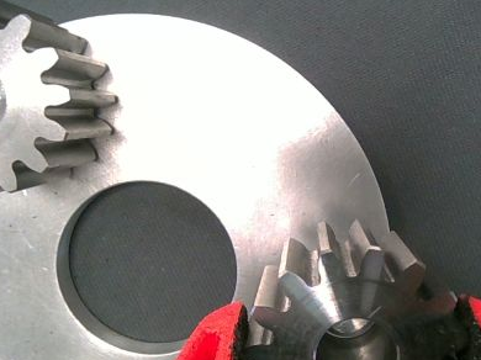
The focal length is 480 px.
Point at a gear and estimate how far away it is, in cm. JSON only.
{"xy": [5, 99], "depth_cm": 9.6}
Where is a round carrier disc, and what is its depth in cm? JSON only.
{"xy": [216, 120], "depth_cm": 12.4}
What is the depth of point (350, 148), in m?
0.127
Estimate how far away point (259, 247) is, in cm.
13.1
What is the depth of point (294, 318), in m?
0.086
